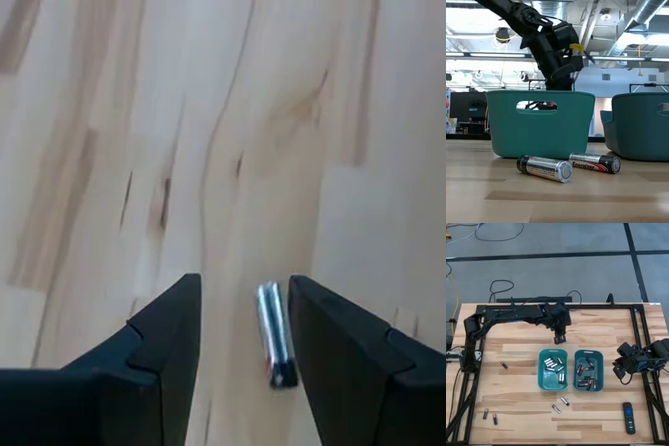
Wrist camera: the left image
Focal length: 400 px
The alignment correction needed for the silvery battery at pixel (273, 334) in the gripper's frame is 2 centimetres right and 6 centimetres down.
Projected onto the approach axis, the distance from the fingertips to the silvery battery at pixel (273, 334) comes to 7 centimetres.
